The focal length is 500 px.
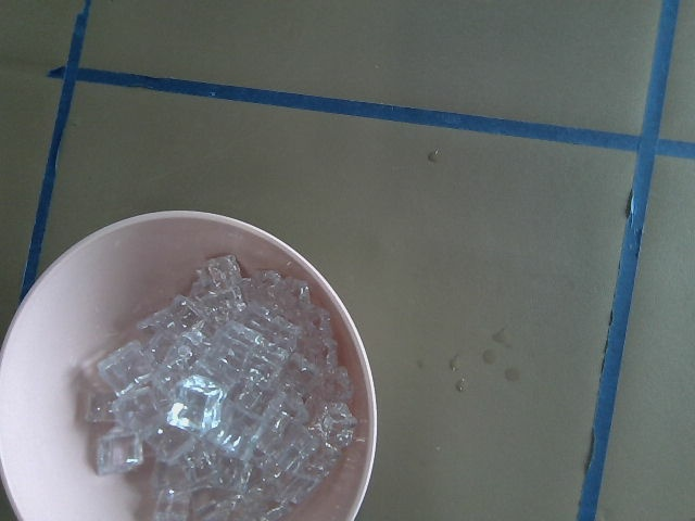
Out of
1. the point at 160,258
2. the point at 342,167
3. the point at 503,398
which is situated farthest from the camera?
the point at 342,167

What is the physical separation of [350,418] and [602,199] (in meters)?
0.207

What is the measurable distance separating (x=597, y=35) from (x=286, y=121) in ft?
0.690

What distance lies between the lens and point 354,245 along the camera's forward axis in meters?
0.337

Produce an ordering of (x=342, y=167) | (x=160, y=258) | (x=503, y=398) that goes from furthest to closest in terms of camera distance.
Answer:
(x=342, y=167) → (x=503, y=398) → (x=160, y=258)

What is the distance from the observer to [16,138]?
37.5cm

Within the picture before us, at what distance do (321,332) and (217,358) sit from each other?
6.3 cm

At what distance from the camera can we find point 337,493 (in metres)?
0.275

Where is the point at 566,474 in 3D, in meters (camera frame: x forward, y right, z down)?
(0.311, 0.135, 0.134)

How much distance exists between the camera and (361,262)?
0.336 meters

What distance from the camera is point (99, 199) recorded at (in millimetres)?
364

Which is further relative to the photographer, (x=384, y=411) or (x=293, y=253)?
(x=384, y=411)

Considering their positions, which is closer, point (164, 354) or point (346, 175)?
point (164, 354)

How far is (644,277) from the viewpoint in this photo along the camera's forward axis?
12.22 inches

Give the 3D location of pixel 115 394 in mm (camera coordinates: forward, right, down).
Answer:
(307, -143, 83)

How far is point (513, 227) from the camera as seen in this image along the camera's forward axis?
32.3 cm

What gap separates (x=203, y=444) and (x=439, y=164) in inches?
8.98

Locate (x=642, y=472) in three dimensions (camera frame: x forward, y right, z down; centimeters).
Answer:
(30.5, 17.9, 13.1)

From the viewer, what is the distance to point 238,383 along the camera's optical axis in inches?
11.59

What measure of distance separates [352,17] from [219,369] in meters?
0.248

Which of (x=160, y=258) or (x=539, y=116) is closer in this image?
(x=160, y=258)

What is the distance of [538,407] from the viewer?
0.315m

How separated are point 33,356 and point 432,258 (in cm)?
24.2
